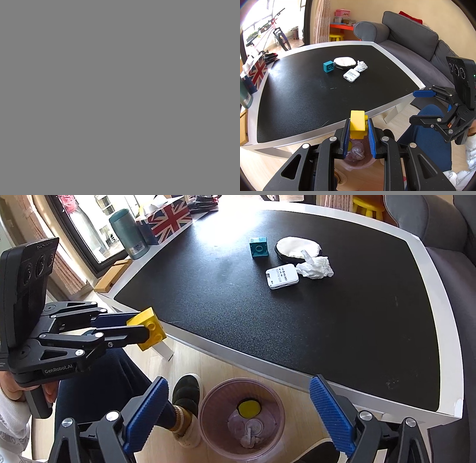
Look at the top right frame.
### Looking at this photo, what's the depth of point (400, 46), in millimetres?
Its depth is about 852 millimetres.

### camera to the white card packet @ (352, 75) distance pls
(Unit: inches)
Its depth is about 11.4 inches.

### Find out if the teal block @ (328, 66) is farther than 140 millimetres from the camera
Yes

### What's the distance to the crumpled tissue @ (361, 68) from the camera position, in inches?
Around 11.9 inches.

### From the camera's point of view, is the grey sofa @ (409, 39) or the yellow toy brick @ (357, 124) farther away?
I think the grey sofa.

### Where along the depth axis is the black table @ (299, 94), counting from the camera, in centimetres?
It's 22.0 centimetres away.

